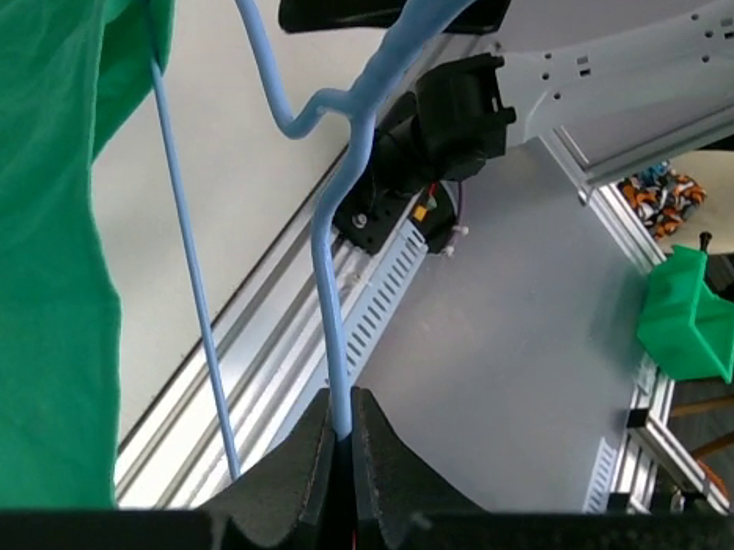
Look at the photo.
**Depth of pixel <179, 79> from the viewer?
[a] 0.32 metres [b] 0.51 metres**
[b] 0.51 metres

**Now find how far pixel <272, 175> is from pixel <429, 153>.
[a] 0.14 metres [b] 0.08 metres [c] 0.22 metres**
[a] 0.14 metres

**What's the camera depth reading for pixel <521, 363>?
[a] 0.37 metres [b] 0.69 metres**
[b] 0.69 metres

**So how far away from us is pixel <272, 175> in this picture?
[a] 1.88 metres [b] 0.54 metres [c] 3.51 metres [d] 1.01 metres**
[b] 0.54 metres

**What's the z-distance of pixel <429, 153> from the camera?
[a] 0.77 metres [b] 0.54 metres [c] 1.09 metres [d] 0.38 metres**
[b] 0.54 metres

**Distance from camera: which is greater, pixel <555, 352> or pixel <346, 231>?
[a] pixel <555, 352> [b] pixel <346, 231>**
[a] pixel <555, 352>

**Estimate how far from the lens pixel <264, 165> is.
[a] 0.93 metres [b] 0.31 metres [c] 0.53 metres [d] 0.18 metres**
[c] 0.53 metres

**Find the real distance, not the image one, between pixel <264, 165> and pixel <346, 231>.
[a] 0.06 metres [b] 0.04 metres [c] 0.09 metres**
[c] 0.09 metres

